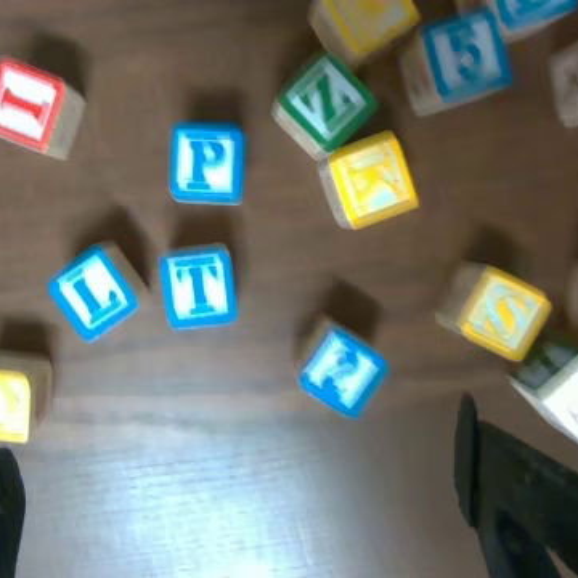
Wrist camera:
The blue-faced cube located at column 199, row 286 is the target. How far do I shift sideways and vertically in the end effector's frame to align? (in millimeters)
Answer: Left by 12 millimeters, then down by 22 millimeters.
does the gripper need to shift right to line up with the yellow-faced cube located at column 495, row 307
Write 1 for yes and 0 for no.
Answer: 1
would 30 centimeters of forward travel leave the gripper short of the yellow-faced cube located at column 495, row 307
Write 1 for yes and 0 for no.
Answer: 0
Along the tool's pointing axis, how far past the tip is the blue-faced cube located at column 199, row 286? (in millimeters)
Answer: 132 millimeters.
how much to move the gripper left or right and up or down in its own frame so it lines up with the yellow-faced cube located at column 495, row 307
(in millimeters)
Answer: Right by 116 millimeters, then down by 30 millimeters.
